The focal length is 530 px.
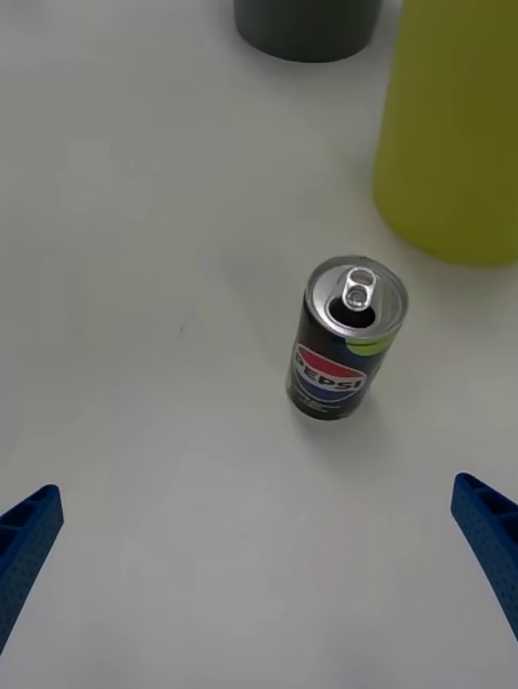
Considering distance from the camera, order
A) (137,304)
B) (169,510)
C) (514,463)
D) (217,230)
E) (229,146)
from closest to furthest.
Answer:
(169,510)
(514,463)
(137,304)
(217,230)
(229,146)

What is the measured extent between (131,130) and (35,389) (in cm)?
26.6

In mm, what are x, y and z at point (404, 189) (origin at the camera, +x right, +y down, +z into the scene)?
(108, -115, 390)

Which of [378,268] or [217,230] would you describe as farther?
[217,230]

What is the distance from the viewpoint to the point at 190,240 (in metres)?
0.407

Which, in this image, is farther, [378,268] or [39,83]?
[39,83]

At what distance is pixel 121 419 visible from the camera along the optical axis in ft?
1.053

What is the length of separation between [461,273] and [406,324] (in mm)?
70

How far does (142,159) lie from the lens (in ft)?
1.477

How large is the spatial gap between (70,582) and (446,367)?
26.9cm

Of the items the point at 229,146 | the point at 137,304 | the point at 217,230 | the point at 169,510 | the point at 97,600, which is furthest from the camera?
the point at 229,146

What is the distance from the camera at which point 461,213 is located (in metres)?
0.371

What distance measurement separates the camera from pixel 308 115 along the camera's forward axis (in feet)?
1.644

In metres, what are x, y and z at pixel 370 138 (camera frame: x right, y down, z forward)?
(0.103, -0.191, 0.487)

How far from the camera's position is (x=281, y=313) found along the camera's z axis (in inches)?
14.87

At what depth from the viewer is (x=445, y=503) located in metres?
0.315

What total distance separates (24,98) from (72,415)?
0.329 m

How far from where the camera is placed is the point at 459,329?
382 mm

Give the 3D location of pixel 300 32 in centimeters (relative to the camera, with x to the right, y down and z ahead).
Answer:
(4.1, -30.8, 51.7)

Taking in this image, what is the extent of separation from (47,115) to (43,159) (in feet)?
0.201

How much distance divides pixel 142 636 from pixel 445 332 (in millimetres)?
275

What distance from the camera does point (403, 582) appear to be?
0.947 feet
